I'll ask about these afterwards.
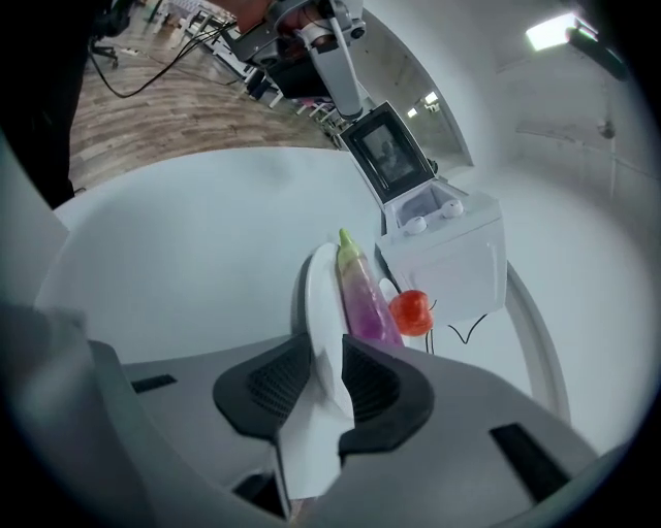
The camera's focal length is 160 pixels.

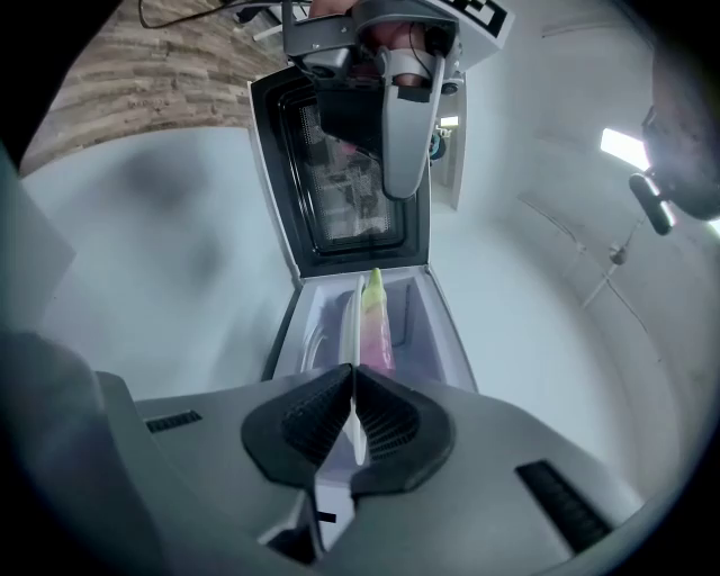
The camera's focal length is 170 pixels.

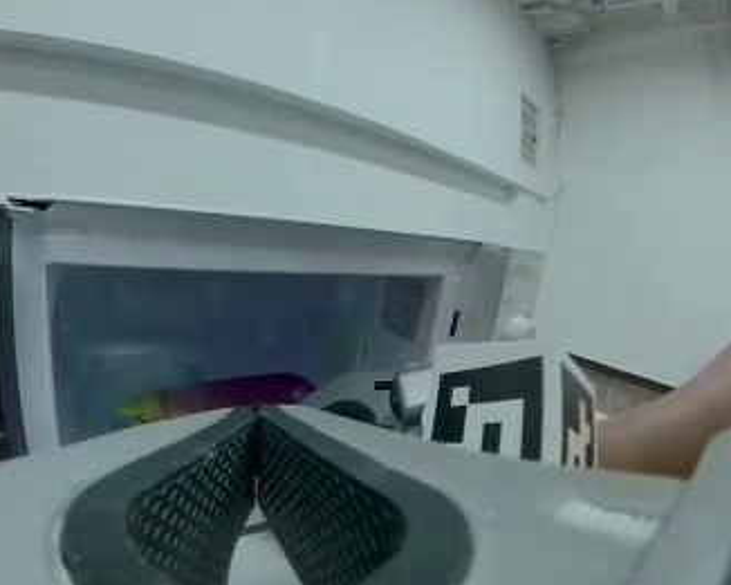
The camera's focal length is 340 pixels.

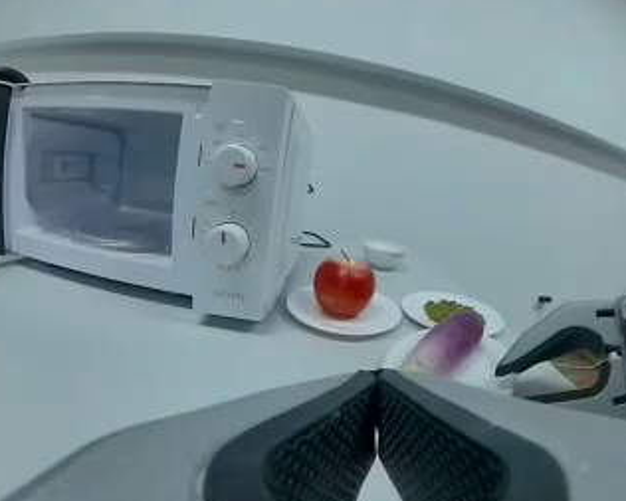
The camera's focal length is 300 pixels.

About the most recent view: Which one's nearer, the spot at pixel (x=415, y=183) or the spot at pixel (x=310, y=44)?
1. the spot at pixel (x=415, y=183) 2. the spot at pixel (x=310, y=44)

2

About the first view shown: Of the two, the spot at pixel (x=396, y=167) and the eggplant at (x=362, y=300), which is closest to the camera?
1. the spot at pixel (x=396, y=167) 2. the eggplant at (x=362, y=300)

2

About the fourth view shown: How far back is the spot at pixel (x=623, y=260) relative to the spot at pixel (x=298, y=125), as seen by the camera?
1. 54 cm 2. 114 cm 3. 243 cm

2

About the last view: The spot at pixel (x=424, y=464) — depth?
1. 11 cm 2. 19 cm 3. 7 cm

3

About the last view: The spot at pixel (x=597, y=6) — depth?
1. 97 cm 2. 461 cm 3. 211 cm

1

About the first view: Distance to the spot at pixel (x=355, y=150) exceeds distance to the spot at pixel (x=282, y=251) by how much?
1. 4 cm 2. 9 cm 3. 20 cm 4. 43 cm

4

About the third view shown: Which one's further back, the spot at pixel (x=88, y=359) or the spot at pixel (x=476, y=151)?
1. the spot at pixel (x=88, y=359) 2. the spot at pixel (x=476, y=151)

2

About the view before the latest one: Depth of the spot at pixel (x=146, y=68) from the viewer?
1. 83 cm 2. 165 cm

1

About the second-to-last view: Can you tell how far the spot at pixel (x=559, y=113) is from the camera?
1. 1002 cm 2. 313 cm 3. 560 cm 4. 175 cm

2

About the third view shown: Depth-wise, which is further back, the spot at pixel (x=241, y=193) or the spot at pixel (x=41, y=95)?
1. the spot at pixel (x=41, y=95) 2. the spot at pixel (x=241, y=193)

2

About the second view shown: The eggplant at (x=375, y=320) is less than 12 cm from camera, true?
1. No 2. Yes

1

